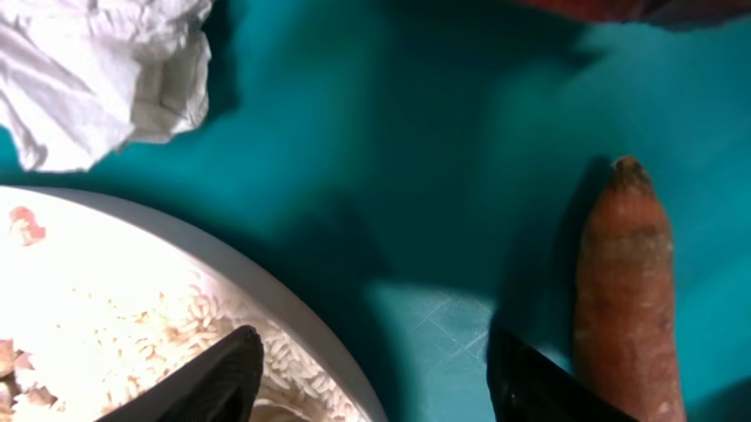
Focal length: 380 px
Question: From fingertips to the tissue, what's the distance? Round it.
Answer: Around 8 cm

